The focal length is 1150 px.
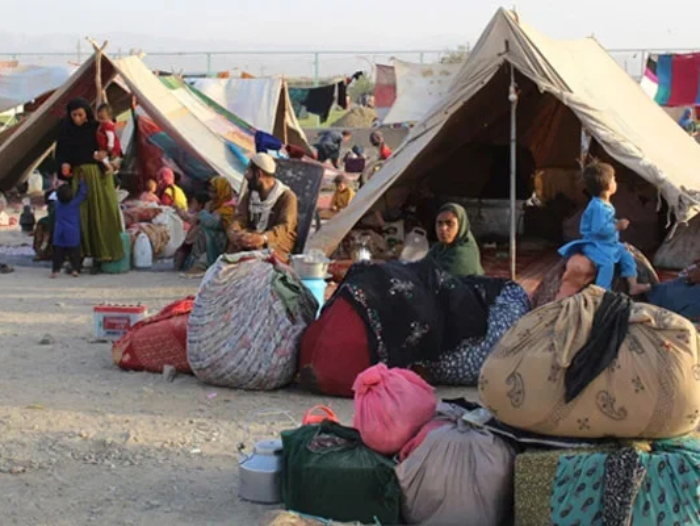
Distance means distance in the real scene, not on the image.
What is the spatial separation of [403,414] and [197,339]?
215cm

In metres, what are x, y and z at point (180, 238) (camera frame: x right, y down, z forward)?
(-1.66, -0.24, 11.32)

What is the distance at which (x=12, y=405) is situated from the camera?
5.81 metres

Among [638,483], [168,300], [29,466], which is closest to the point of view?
[638,483]

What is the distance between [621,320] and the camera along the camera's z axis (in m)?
4.02

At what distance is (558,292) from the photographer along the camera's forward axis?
6.44 metres

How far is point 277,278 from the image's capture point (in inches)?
246

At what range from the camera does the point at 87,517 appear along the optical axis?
4.28m

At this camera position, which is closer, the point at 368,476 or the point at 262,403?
the point at 368,476

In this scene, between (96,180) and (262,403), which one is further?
(96,180)

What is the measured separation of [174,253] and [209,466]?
642cm

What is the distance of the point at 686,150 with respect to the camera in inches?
411

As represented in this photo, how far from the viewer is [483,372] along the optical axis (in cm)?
414

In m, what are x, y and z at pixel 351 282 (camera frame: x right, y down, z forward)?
(0.01, 0.10, 5.91)

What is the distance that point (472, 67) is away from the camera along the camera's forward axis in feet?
30.3

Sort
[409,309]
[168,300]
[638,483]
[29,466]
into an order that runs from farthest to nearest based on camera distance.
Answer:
[168,300] > [409,309] > [29,466] > [638,483]

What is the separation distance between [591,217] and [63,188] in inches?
205

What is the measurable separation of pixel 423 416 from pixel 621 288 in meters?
2.29

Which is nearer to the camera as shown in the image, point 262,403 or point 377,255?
point 262,403

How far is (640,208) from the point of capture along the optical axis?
11.1m

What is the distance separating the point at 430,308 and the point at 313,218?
380 centimetres

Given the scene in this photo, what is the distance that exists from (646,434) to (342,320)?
2.22 m

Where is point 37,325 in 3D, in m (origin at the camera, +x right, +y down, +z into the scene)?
(-2.16, 0.43, 7.99)
